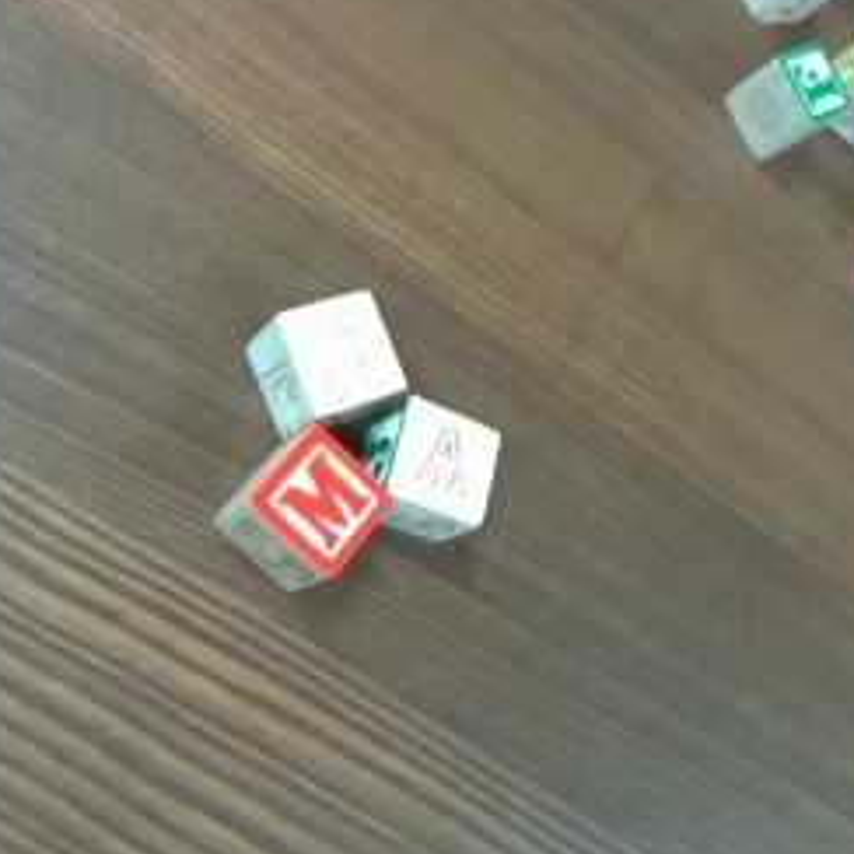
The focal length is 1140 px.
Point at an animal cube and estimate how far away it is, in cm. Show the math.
Pixel: (327, 369)
Opposite edges: (260, 388), (387, 337)
Apparent span = sqrt((387 - 260)^2 + (388 - 337)^2) = 137 px
Real span: about 3.8 cm
Distance from the camera = focal length * real span / apparent span = 1140 * 3.8 / 137 = 31.6 cm
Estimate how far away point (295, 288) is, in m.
0.335
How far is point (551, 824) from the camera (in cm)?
33.8
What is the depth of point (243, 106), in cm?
34.0
